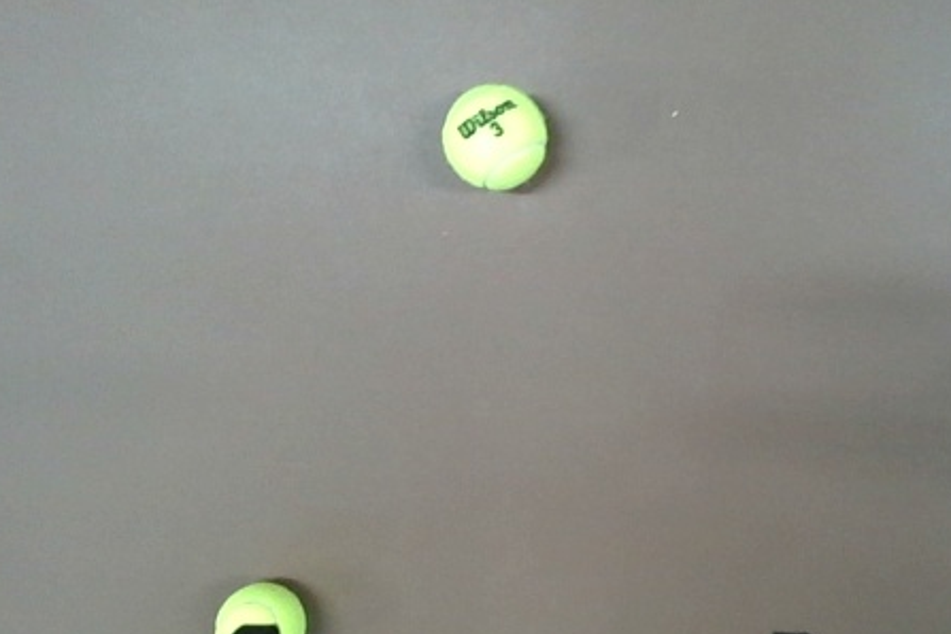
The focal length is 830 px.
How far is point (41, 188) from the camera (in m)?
0.61
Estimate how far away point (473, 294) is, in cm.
61.3
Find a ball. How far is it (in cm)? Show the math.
Pixel: (494, 135)
Edge pixels: (443, 138), (547, 138)
Size in pixels = 547 − 443 = 104 px
True size ≈ 6.8 cm
Depth = focal length × true size / size in pixels = 830 × 6.8 / 104 = 54.3 cm
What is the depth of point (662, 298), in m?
0.60
